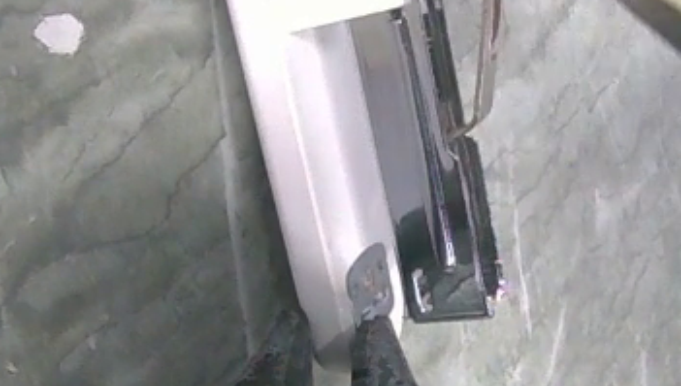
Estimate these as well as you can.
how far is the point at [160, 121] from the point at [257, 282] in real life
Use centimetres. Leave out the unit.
3.4
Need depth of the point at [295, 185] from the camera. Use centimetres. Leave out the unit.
14.1
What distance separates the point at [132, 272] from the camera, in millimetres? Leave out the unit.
139
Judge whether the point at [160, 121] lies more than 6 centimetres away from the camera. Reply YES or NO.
YES
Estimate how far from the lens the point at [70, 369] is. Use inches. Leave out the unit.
5.2
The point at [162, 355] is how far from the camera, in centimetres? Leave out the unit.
14.2
